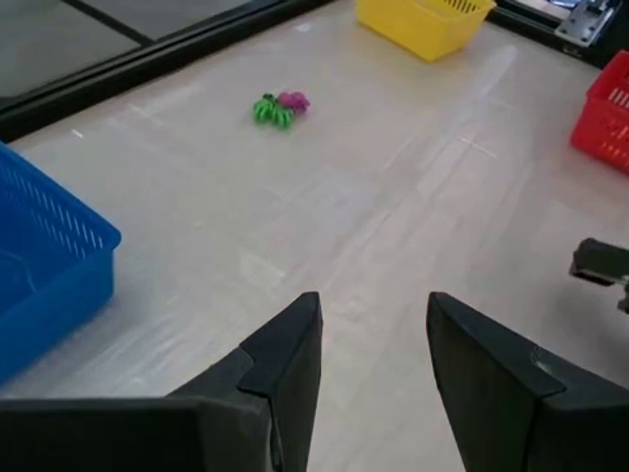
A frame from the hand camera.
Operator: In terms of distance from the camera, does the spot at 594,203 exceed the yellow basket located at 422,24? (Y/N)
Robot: N
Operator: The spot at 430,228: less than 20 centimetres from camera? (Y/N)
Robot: N
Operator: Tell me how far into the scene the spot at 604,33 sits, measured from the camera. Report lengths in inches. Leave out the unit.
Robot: 22.1
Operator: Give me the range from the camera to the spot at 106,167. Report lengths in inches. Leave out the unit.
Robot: 14.3
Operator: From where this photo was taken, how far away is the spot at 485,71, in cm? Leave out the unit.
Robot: 53.3
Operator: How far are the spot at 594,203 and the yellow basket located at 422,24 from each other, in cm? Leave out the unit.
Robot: 27.6
